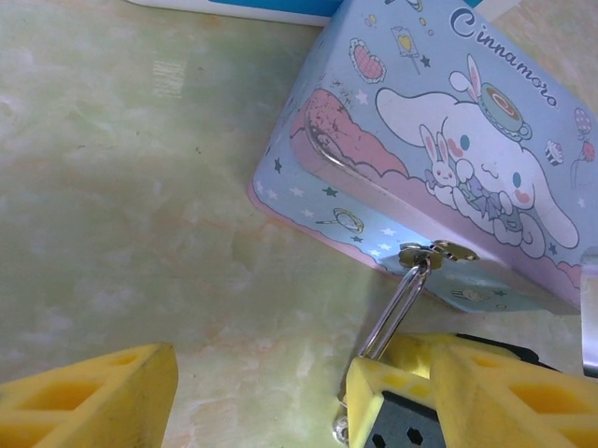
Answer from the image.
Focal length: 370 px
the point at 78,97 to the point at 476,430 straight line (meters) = 0.194
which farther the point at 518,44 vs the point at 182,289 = point at 518,44
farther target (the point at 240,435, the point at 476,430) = point at 240,435
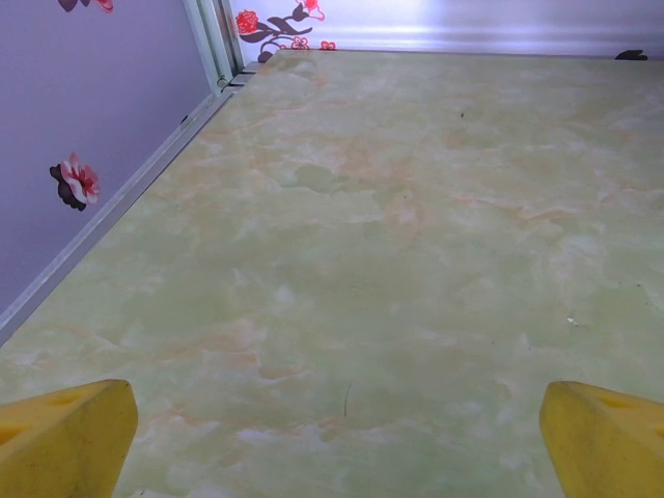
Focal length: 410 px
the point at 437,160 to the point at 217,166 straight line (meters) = 0.158
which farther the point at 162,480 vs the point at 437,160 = point at 437,160
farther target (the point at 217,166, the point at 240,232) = point at 217,166
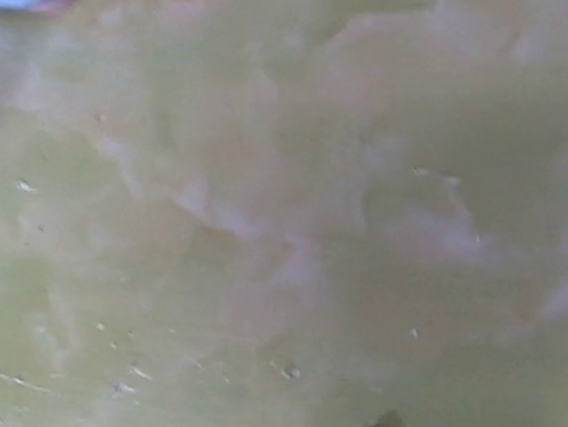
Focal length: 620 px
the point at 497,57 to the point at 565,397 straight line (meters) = 0.075
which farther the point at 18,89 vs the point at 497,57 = point at 18,89
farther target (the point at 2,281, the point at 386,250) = point at 2,281
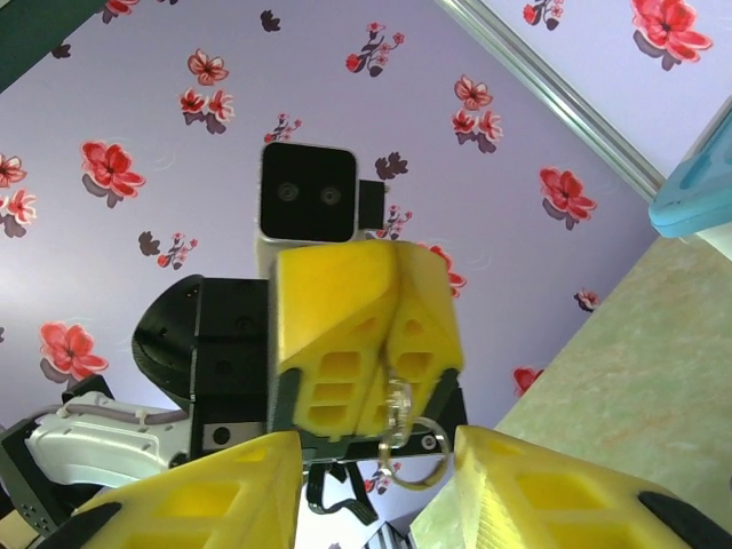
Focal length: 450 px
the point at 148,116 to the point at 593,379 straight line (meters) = 0.790
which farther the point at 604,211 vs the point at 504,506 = point at 604,211
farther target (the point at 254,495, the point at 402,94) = point at 402,94
